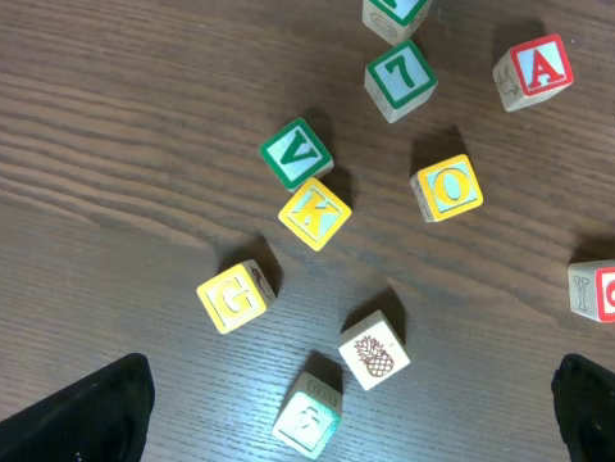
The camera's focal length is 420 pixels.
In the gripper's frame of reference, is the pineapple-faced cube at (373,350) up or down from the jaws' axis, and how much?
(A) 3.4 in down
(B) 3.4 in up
A
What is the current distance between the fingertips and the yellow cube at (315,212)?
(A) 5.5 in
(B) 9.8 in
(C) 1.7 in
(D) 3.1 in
A
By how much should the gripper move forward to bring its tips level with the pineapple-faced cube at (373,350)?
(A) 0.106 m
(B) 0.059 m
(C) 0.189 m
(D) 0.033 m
A
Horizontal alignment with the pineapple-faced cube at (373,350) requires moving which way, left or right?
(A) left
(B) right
B
